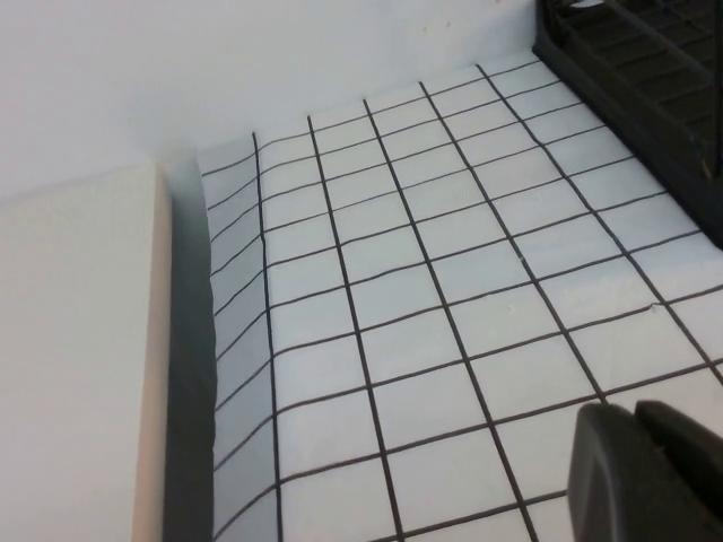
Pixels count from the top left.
what is distance between the spot at [299, 232] and the spot at [263, 210]
A) 3 cm
B) 15 cm
C) 9 cm
D) 5 cm
Answer:
D
Tell me how far into the scene the spot at [237, 293] sits, measured from the camera.
A) 10 cm
B) 21 cm
C) 44 cm
D) 94 cm
Answer:
C
distance from camera to the spot at [299, 232]?
A) 47 cm
B) 103 cm
Answer:
A
Range to the spot at [697, 468]?
A) 4 cm
B) 9 cm
C) 6 cm
D) 14 cm
Answer:
B
Find the depth of the spot at [147, 330].
A) 21 cm
B) 10 cm
C) 43 cm
Answer:
C
Which one is closer up, the spot at [554, 225] or the spot at [594, 515]?
A) the spot at [594, 515]
B) the spot at [554, 225]
Answer:
A
Estimate how far from the lens the spot at [263, 210] is.
A) 82 cm
B) 220 cm
C) 135 cm
D) 50 cm
Answer:
D
